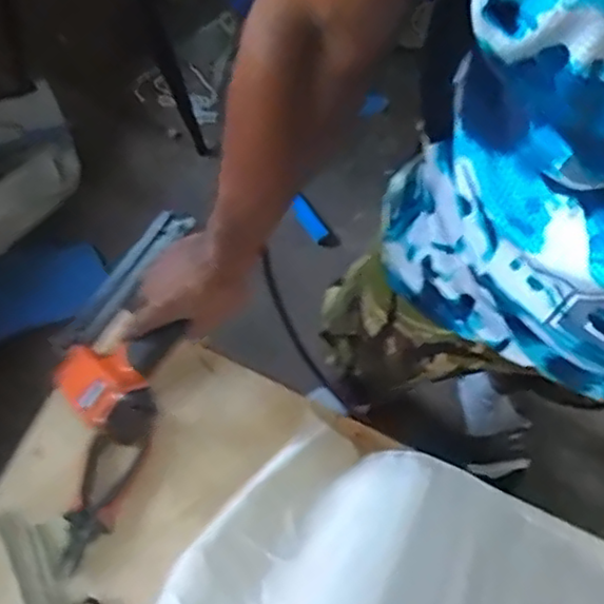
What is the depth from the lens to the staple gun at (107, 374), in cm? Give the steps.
Opposite edges: (166, 211), (92, 426)
True size across the view ≈ 23.3 cm
Size in the image = √((166 − 92)² + (426 − 211)²) = 227 px
Focal length ≈ 670 px
Depth = focal length × true size / size in the image = 670 × 23.3 / 227 = 68.8 cm
